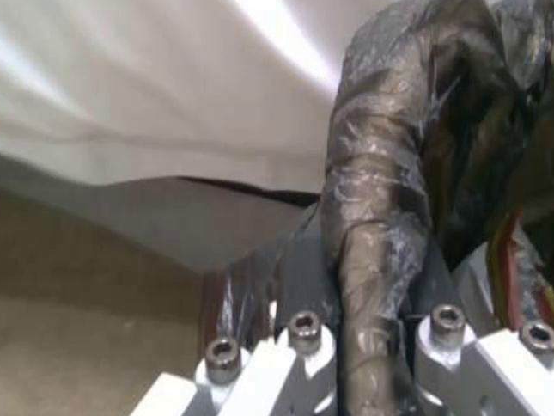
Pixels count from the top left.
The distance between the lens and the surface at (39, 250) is 56 centimetres.
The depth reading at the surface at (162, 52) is 23 centimetres.
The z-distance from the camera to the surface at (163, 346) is 53 centimetres.
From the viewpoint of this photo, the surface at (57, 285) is 54 centimetres away.
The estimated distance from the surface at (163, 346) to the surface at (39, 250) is 19 centimetres.
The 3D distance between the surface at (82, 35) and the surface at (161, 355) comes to 36 centimetres.
